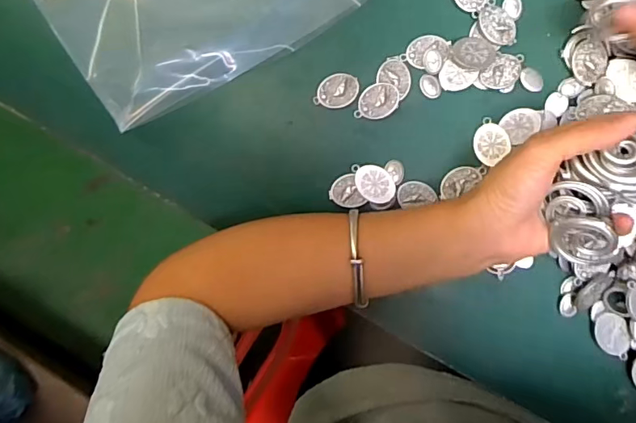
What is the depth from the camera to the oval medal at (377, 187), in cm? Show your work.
Opposite edges: (355, 184), (395, 184)
True span parallel to the image plane ≈ 3.1 cm
Span in pixels = 395 − 355 = 40 px
Focal length ≈ 480 px
Depth = focal length × true span ÷ span in pixels = 480 × 3.1 ÷ 40 = 37.2 cm
